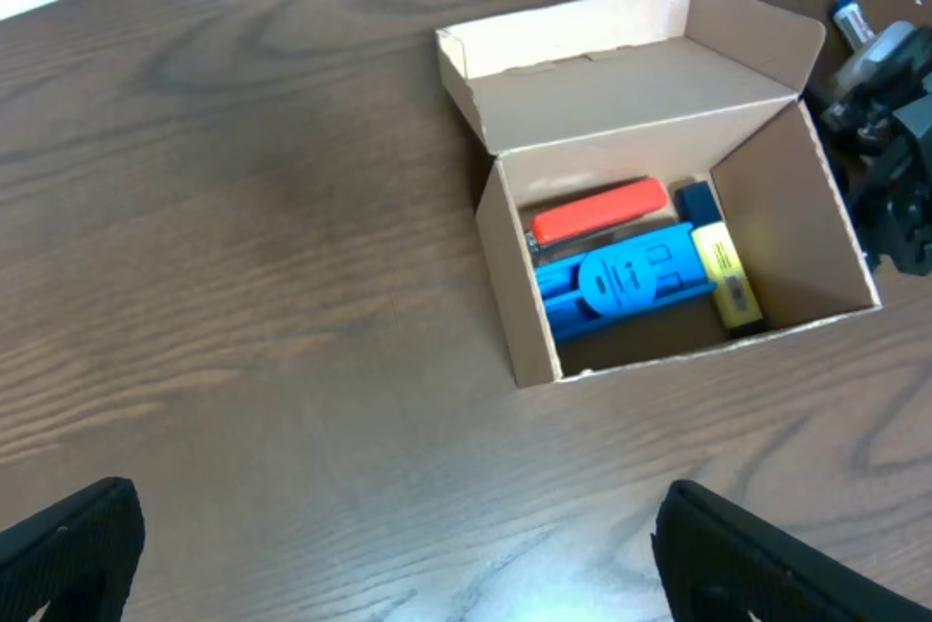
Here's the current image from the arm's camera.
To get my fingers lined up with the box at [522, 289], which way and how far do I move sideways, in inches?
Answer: 3.0 in to the right
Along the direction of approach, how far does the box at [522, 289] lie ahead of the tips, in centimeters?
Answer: 23.6 cm
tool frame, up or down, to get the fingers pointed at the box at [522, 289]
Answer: down
